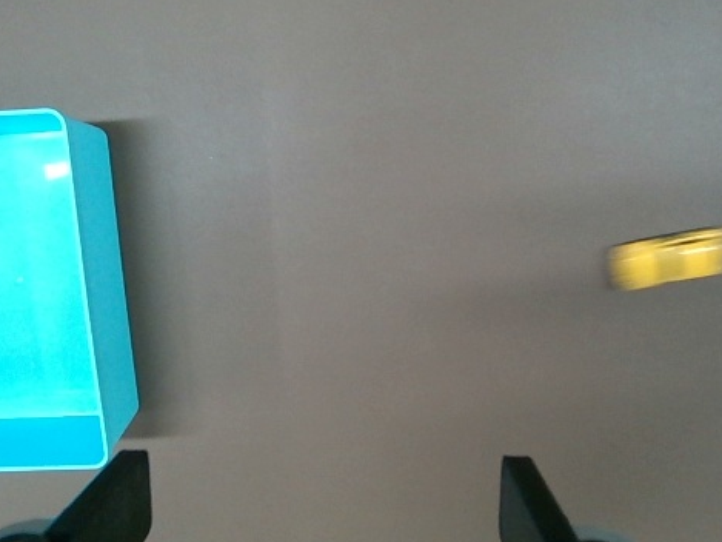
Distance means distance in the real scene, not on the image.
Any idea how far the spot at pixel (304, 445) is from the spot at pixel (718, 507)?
0.455m.
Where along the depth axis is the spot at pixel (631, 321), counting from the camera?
0.611m.
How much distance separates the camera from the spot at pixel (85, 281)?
0.517m.
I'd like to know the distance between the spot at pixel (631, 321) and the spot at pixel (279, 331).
0.364m.
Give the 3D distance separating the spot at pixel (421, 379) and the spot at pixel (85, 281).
0.338m.
